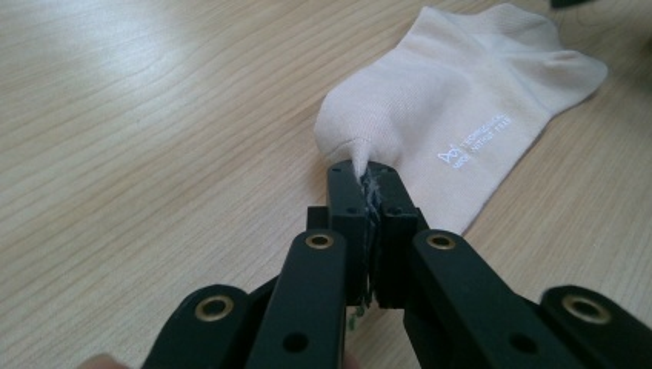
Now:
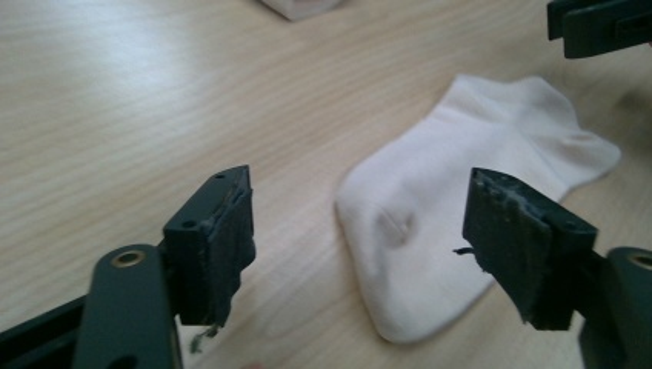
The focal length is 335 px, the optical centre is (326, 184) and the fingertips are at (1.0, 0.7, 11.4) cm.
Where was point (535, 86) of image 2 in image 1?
[507, 11]
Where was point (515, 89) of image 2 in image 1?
[486, 16]
